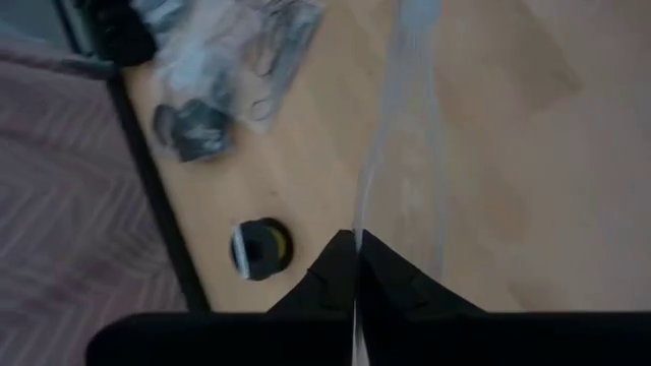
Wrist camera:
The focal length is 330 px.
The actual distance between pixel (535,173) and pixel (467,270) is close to 10.6 cm.
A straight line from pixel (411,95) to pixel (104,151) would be 120.1 cm long.
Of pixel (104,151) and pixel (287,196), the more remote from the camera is pixel (104,151).
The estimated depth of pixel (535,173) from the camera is 28.4 cm.
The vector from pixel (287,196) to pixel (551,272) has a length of 27.0 cm.
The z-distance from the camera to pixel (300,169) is 37.8 cm.
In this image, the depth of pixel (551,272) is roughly 28.0 cm.
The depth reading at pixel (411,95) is 32.7 cm.
